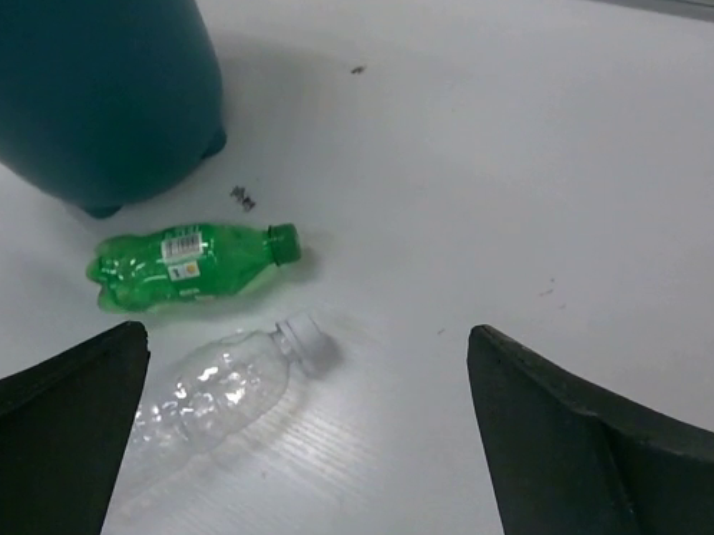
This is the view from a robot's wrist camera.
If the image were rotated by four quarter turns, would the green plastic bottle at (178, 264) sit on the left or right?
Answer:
Left.
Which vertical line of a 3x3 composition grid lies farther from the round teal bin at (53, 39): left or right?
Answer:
Right.
